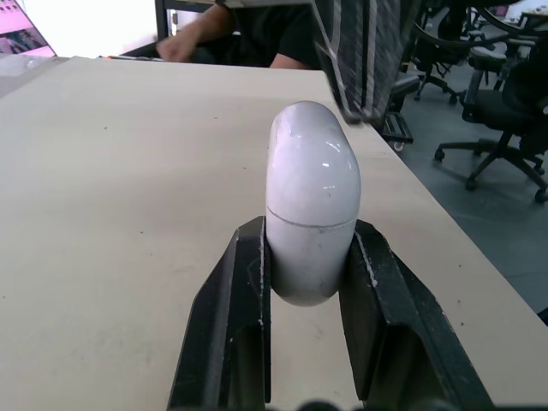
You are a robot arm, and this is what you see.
| depth of the surface at x=145, y=387 | 11.8 centimeters. |
| estimated depth of the white earbud case at x=311, y=197 | 6.5 centimeters. |
| sensor-to-surface at x=533, y=338 distance | 14.9 centimeters. |
| the surface at x=265, y=376 distance from viewpoint | 6.3 centimeters. |
